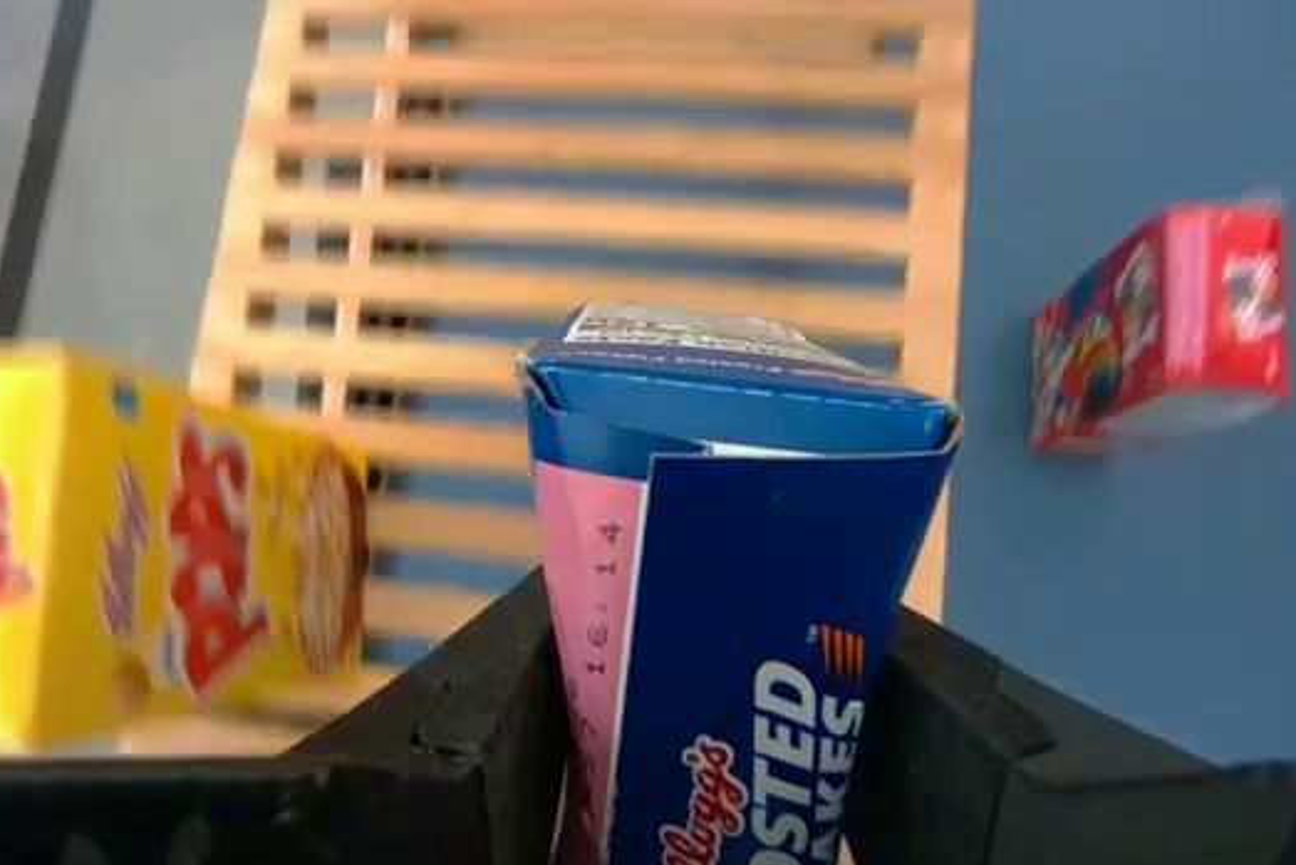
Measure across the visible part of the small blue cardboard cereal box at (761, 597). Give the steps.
Actual size: about 3.1 cm
Edges: (551, 597), (900, 597)
Apparent size = 900 - 551 = 349 px
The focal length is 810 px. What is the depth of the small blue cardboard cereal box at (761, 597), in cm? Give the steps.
Depth = focal length * actual size / apparent size = 810 * 3.1 / 349 = 7.2 cm
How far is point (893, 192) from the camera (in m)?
0.259
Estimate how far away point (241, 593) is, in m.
0.191
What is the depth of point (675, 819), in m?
0.074
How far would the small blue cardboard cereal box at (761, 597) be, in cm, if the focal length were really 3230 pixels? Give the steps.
Depth = focal length * actual size / apparent size = 3230 * 3.1 / 349 = 28.7 cm
